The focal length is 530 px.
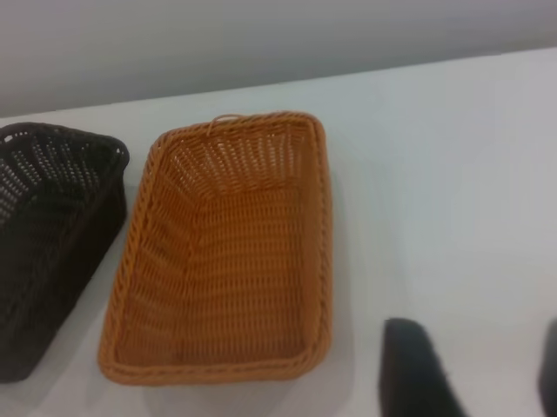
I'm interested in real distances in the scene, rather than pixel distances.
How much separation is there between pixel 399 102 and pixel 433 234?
0.200 meters

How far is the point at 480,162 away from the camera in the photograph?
1.913 ft

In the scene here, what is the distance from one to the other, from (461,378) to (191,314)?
0.849 ft

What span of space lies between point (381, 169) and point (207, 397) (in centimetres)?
30.5

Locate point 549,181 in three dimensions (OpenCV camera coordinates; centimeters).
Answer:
(28.7, -3.3, 55.6)

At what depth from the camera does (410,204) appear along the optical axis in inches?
22.19

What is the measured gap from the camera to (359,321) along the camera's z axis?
1.621ft

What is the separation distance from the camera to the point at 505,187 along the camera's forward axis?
0.559 m

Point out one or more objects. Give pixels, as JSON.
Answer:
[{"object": "brown basket", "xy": [226, 261]}]

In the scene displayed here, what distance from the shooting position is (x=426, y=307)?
0.492 metres

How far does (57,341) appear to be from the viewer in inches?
21.42

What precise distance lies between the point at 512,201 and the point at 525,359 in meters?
0.168

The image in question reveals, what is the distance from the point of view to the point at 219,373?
429 mm

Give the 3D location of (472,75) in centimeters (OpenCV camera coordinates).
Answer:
(24.7, -17.3, 66.6)

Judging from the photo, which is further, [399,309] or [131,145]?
[131,145]

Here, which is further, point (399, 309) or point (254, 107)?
point (254, 107)

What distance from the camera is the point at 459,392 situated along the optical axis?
0.444 metres
